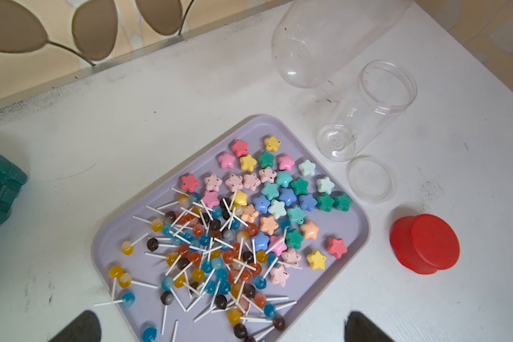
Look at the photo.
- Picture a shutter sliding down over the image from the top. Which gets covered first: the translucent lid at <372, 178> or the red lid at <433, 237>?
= the translucent lid
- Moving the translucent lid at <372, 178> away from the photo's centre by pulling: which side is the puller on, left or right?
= right
